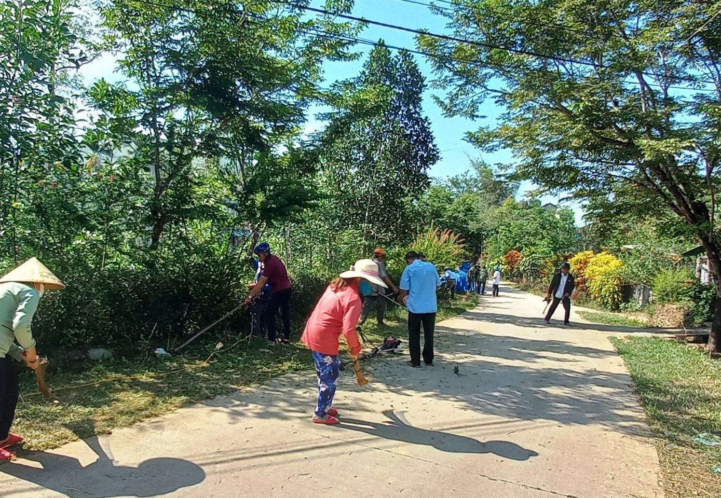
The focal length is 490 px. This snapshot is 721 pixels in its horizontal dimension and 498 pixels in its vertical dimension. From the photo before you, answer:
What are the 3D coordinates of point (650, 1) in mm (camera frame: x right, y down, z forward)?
(5490, -4687, 9341)

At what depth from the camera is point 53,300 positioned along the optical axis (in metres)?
5.70

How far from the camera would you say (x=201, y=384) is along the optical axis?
5603mm

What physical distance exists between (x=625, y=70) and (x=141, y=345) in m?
9.92

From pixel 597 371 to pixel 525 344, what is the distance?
7.18ft

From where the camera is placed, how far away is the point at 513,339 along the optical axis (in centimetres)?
1024

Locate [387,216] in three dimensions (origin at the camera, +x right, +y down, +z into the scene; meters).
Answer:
(0.84, -1.03, 15.35)

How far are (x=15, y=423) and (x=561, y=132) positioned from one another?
34.1 feet

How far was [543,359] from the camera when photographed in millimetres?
8252

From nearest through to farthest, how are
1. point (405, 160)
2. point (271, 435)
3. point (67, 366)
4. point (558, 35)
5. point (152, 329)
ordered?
point (271, 435) → point (67, 366) → point (152, 329) → point (558, 35) → point (405, 160)

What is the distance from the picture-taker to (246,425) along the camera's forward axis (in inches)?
175

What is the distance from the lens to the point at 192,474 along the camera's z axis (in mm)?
3448

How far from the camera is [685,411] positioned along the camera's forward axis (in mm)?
5596

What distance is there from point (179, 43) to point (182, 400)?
5343 mm

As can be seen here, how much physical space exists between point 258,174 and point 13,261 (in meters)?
3.57

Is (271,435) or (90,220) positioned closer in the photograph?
(271,435)

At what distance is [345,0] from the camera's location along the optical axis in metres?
8.71

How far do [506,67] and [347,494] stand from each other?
10.2m

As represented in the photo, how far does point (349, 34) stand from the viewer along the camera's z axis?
360 inches

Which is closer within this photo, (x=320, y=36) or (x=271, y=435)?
(x=271, y=435)

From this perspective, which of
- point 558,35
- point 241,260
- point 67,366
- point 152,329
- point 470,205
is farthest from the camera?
point 470,205

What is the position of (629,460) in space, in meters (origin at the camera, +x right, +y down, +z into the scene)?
(2.30, 1.81, 4.15)

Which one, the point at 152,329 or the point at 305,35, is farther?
the point at 305,35
